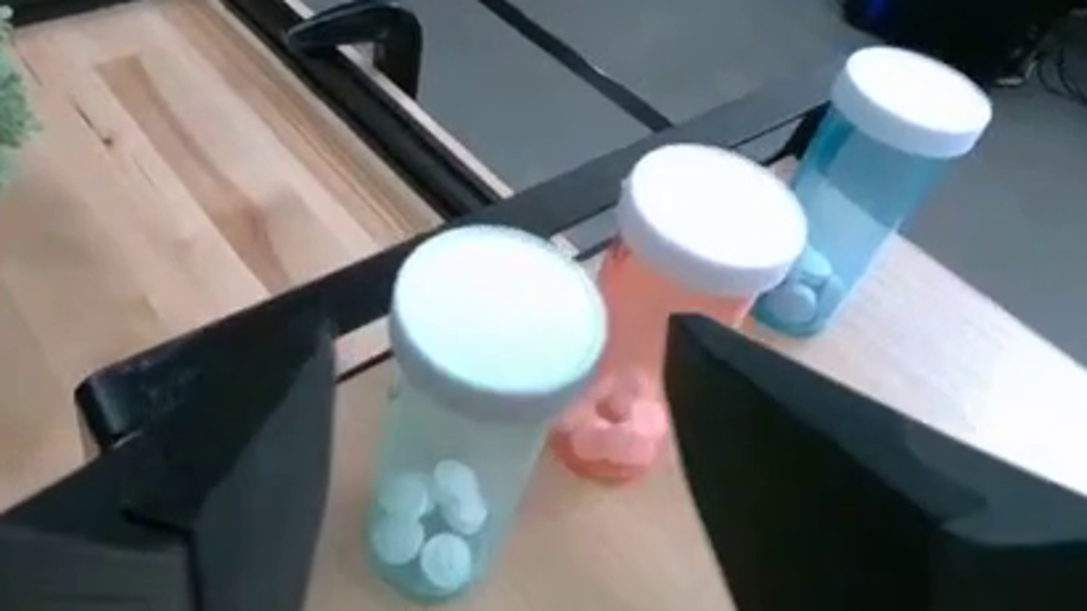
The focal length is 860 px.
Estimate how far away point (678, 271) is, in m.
0.123
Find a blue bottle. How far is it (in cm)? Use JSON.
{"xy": [868, 189], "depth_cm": 16.7}
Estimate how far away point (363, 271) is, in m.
0.182
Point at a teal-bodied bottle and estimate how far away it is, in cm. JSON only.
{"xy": [480, 398], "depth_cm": 10.1}
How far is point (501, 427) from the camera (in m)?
0.106
